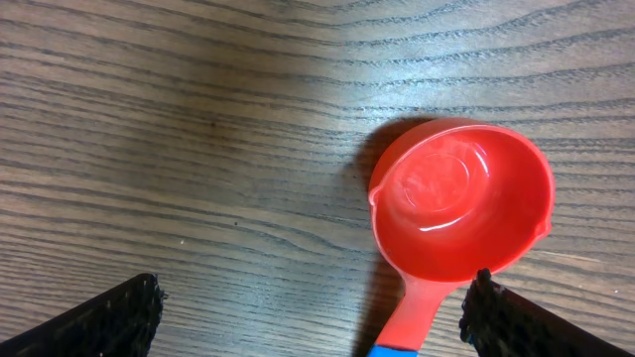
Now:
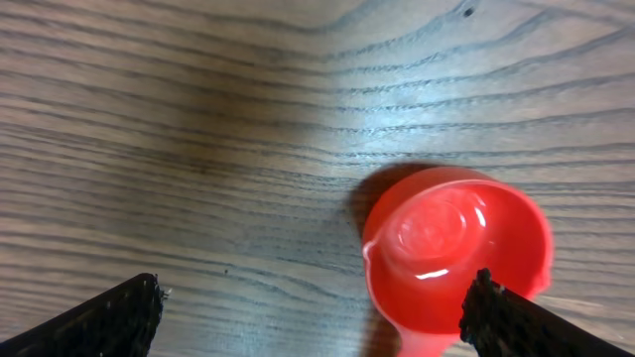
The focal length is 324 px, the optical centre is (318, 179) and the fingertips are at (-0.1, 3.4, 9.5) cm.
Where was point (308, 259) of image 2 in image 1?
[315, 212]
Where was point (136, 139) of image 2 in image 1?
[147, 92]
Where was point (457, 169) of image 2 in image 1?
[463, 121]
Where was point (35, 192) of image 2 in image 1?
[51, 145]
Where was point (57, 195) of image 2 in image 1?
[72, 148]
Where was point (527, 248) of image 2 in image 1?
[530, 197]
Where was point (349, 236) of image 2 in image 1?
[356, 190]
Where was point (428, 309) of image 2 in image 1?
[432, 261]
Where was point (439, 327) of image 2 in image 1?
[443, 276]
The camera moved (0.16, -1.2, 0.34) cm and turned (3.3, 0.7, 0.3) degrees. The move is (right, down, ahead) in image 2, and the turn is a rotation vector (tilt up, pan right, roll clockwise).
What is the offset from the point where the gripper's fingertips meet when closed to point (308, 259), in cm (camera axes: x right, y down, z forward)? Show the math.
Match in image 1: (315, 212)
Lens distortion: small
With the camera's turn undone = (315, 212) rotated by (-3.3, -0.7, -0.3) degrees = (311, 231)
Disparity in y = 231 - 259 = -28 px
Pixels from centre = 231 - 179 = 52 px
Depth = (focal length * move down - pixels from centre * move ahead) / disparity = (324 * (-1.2) - 52 * 0.34) / (-28) = (-388.8 - 17.68) / (-28) = -406.48 / (-28) = 14.5 cm
Right of the camera = (x - centre x) * depth / focal length = (308 - 318) * 14.5 / 324 = -0.4 cm
Down from the camera = (y - centre y) * depth / focal length = (259 - 179) * 14.5 / 324 = 3.6 cm
From the fingertips = (right, down, depth) - fingertips = (-0.4, 3.6, 14.5) - (-0.1, 3.4, 9.5) = (-0.3, 0.2, 5.0) cm
Between the fingers? no
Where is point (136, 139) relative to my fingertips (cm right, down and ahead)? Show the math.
Match in image 1: (147, 92)
Lens distortion: small
With the camera's turn undone = (147, 92) rotated by (-3.3, -0.7, -0.3) degrees = (144, 112)
Disparity in y = 112 - 139 = -27 px
Pixels from centre = 112 - 179 = -67 px
Depth = (focal length * move down - pixels from centre * move ahead) / disparity = (324 * (-1.2) - (-67) * 0.34) / (-27) = (-388.8 - (-22.78)) / (-27) = -366.02 / (-27) = 13.6 cm
Right of the camera = (x - centre x) * depth / focal length = (136 - 318) * 13.6 / 324 = -7.6 cm
Down from the camera = (y - centre y) * depth / focal length = (139 - 179) * 13.6 / 324 = -1.7 cm
From the fingertips = (right, down, depth) - fingertips = (-7.6, -1.7, 13.6) - (-0.1, 3.4, 9.5) = (-7.5, -5.1, 4.1) cm
Between the fingers? no
